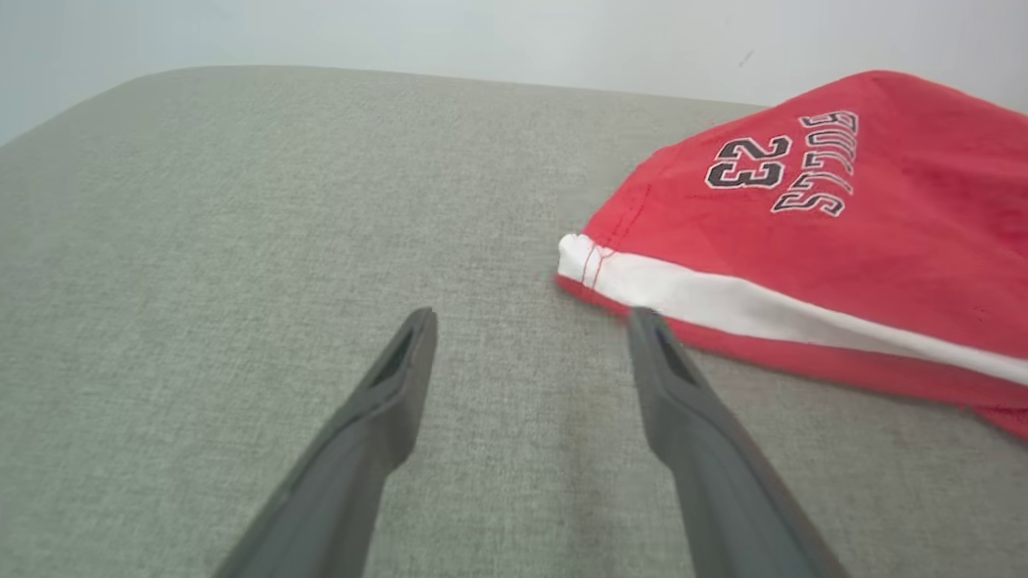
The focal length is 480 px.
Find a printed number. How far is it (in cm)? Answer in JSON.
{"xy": [793, 201], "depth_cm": 19.8}
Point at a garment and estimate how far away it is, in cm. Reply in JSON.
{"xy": [884, 241], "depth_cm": 17.7}
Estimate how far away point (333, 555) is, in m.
0.062
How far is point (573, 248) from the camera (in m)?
0.191
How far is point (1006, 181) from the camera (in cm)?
19.3
